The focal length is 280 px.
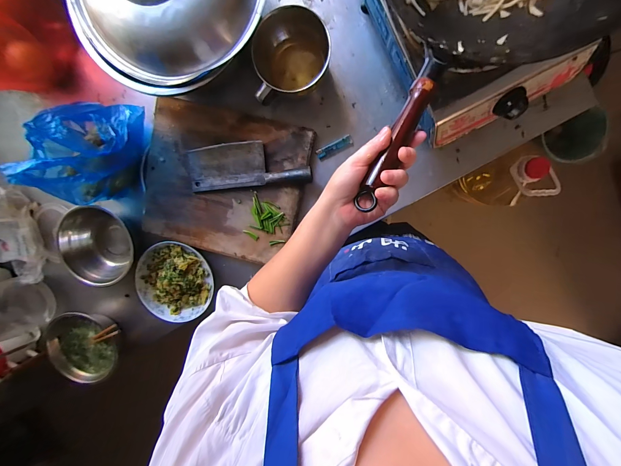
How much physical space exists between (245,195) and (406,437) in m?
0.525

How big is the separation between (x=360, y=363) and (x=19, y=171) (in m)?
0.540

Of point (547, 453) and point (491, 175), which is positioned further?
point (491, 175)

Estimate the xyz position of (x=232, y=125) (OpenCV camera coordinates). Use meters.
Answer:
(-0.169, -0.233, 0.595)

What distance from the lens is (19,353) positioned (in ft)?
2.325

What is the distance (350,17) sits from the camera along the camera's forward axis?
1.818 feet

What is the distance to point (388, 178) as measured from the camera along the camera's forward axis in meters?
0.316

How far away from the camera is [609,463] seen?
0.156 meters

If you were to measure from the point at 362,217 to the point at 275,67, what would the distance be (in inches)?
15.91

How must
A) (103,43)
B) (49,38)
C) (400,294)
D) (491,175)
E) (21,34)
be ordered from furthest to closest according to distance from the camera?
(491,175) → (49,38) → (21,34) → (103,43) → (400,294)

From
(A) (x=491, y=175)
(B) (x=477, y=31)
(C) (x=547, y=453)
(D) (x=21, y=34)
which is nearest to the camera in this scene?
(C) (x=547, y=453)

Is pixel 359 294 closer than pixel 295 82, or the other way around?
pixel 359 294

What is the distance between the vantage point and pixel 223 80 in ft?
1.807

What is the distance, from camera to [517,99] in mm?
482

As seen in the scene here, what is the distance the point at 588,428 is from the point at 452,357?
7.7 centimetres

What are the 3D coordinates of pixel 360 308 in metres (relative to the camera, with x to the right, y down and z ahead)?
(0.045, 0.068, 0.252)

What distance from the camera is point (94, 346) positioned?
27.89 inches

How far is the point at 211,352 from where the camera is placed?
0.994ft

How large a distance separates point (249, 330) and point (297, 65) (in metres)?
0.523

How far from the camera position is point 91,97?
0.629m

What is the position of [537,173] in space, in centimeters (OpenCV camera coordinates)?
(70.5, -18.4, 87.0)

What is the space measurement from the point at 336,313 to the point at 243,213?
428 mm

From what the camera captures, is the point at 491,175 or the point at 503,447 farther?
the point at 491,175
